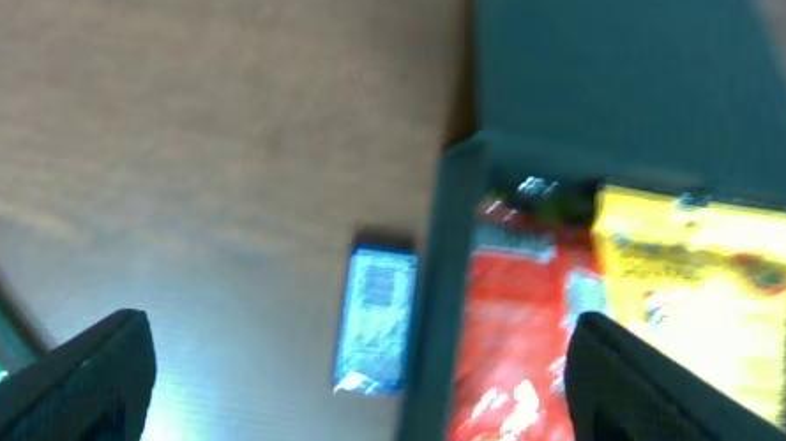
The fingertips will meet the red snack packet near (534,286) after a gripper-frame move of 0.095 m to the right, 0.131 m down and 0.167 m forward.
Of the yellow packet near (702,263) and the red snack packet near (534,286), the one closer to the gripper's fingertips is the red snack packet.
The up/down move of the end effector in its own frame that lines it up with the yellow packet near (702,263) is 0.120 m down.
